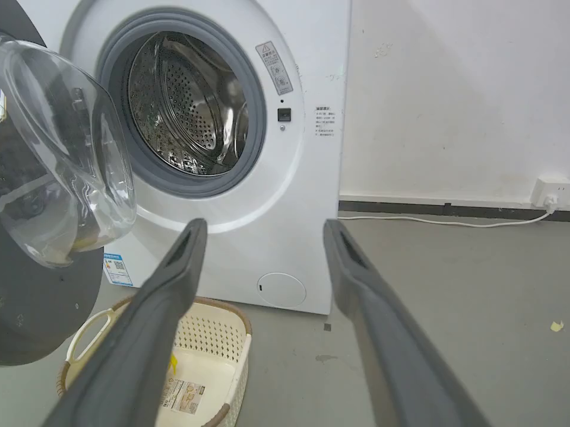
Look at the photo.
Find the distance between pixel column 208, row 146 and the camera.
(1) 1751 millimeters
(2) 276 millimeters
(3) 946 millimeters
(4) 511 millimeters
(3)
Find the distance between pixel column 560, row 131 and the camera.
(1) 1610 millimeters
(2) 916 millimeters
(2)
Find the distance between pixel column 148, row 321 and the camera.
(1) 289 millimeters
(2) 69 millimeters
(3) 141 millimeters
(2)
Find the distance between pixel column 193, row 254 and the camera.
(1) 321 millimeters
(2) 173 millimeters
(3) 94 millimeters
(3)
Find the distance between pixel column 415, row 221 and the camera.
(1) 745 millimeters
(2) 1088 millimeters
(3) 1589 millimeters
(2)
